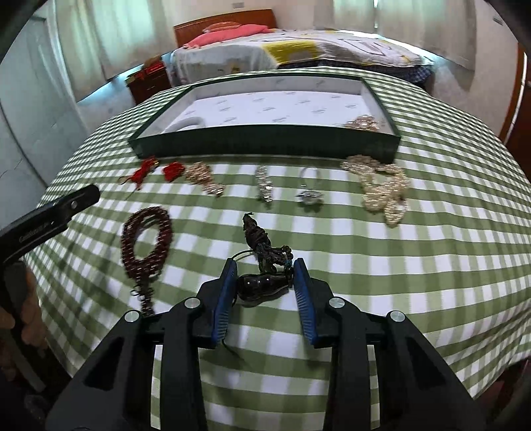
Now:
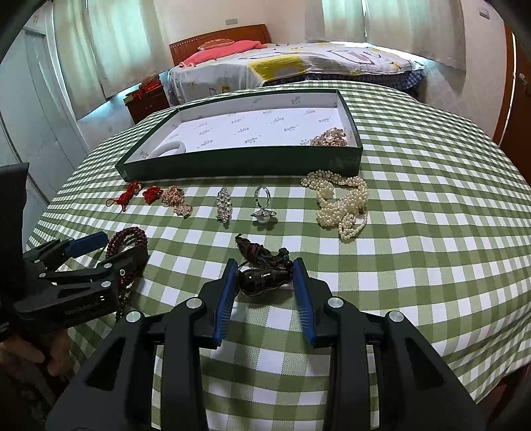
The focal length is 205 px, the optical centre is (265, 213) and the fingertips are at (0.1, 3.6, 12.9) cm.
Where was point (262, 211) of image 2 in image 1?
[309, 191]
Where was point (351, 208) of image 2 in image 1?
[394, 194]
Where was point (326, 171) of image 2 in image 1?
[365, 156]
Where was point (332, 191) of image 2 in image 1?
[373, 176]
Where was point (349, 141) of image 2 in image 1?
[382, 129]
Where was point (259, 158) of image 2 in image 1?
[294, 137]
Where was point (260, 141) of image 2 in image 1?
[290, 121]
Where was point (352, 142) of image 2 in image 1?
[386, 130]
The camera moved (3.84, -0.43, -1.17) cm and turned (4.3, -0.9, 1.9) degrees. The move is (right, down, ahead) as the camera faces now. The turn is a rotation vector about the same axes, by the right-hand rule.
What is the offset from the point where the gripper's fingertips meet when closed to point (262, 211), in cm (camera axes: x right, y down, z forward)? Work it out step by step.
Match in image 1: (309, 191)
Lens distortion: small
Without the rotation = (309, 191) rotated by (-4.3, 0.9, -1.9) degrees = (312, 205)
Disparity in x = 312 − 262 = 50 px
Pixels from centre = 312 − 265 = 47 px
Depth = (focal length × move right − pixels from centre × move ahead) ÷ disparity = (205 × 3.84 − 47 × (-1.17)) ÷ 50 = (787.2 − (-54.99)) ÷ 50 = 842.19 ÷ 50 = 16.8 cm
Right of the camera = (x − centre x) × depth ÷ focal length = (262 − 265) × 16.8 ÷ 205 = -0.2 cm
Down from the camera = (y − centre y) × depth ÷ focal length = (211 − 213) × 16.8 ÷ 205 = -0.2 cm
Offset = (right, down, depth) − fingertips = (-0.2, -0.2, 16.8) − (0.1, 3.6, 12.9) = (-0.3, -3.8, 3.9) cm
Between the fingers? no
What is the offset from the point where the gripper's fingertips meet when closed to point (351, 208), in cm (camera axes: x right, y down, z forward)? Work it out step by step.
Match in image 1: (394, 194)
Lens distortion: too large to triangulate
Depth by eye ≈ 15.6 cm
Right of the camera ≈ 7.0 cm
Down from the camera ≈ -0.4 cm
Offset = (right, down, depth) − fingertips = (7.0, -0.4, 15.6) − (0.1, 3.6, 12.9) = (6.9, -4.0, 2.7) cm
Between the fingers? no
